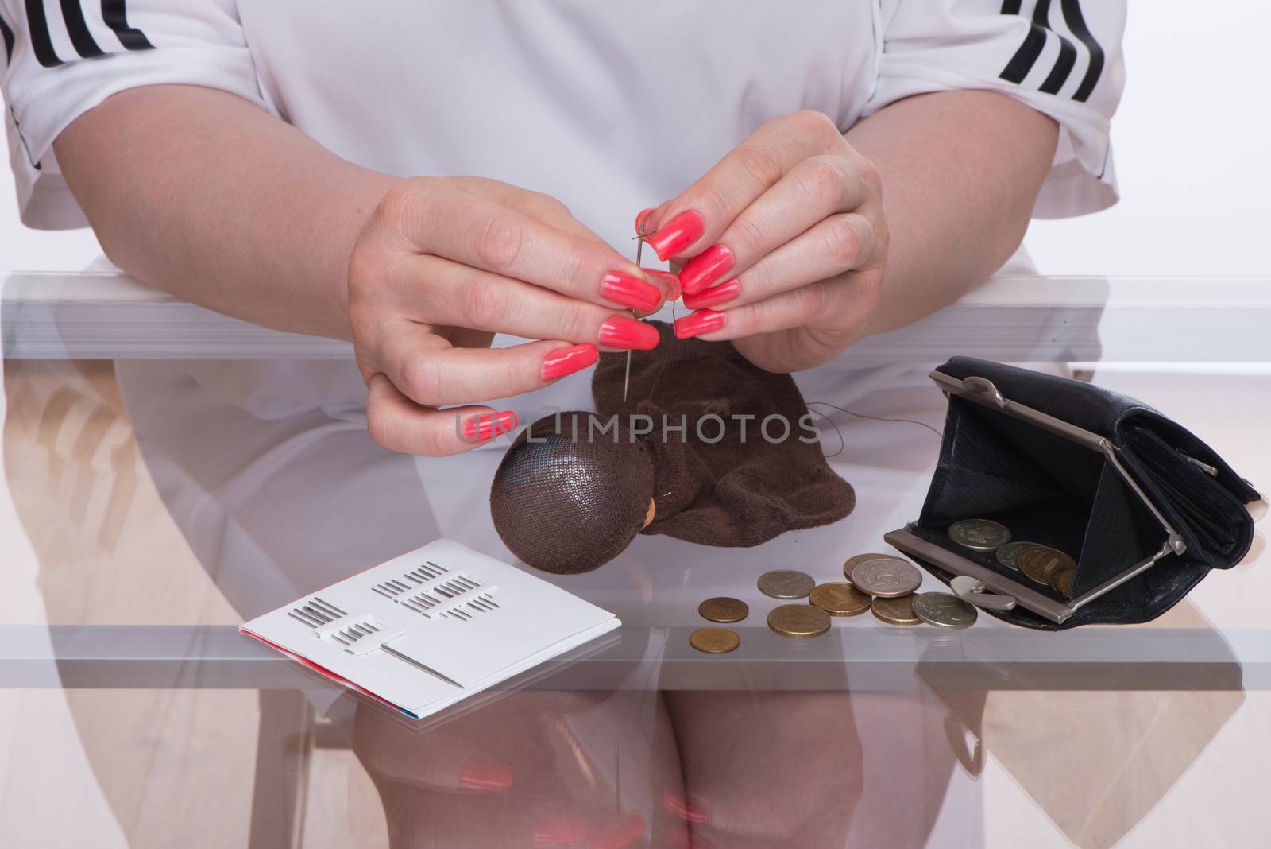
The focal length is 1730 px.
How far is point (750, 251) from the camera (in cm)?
62.4
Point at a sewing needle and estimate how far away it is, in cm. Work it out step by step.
Position in the image: (633, 312)
Opposite edges: (624, 402), (642, 219)
Size in the image = √((642 − 624)² + (402 − 219)²) = 184 px
True size ≈ 6.8 cm
Depth = focal length × true size / size in the image = 1730 × 6.8 / 184 = 63.9 cm
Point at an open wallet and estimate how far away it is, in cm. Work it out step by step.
Position in the image: (1074, 497)
Opposite edges: (940, 462), (1247, 545)
Size in the image = √((1247 − 940)² + (545 − 462)²) = 318 px
True size ≈ 11.4 cm
Depth = focal length × true size / size in the image = 1730 × 11.4 / 318 = 62.0 cm
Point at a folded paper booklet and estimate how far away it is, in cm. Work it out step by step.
Position in the image: (430, 627)
Opposite edges: (243, 630), (613, 615)
Size in the image = √((613 − 243)² + (630 − 615)²) = 370 px
True size ≈ 12.9 cm
Depth = focal length × true size / size in the image = 1730 × 12.9 / 370 = 60.3 cm
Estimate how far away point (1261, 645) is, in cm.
61.6
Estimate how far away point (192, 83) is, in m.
0.781
